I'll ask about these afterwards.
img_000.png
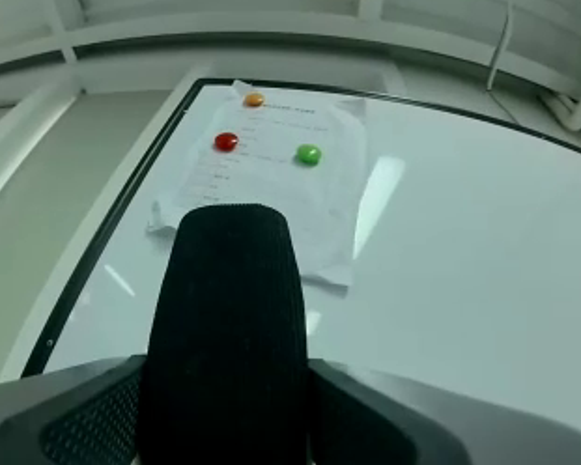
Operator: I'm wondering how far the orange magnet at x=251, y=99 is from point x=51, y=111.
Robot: 1561 millimetres
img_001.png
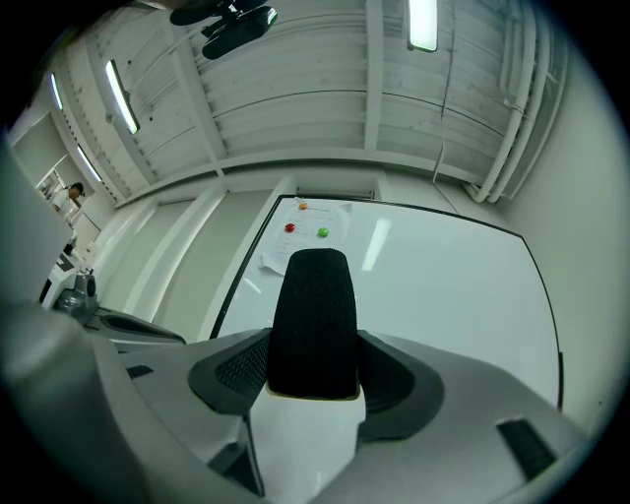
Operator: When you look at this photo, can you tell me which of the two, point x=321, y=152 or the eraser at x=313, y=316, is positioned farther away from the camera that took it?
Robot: I'd go with point x=321, y=152.
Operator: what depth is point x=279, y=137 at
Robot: Depth: 1358 millimetres.
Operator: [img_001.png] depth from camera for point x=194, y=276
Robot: I'd estimate 1024 millimetres.
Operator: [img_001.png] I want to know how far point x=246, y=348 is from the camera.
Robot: The camera is 67 millimetres from point x=246, y=348.
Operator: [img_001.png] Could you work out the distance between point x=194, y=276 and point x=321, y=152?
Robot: Around 1579 millimetres.
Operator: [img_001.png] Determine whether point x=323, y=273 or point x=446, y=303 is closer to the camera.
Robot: I'd say point x=323, y=273.
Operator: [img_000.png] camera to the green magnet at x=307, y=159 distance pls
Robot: Somewhere near 325 millimetres.
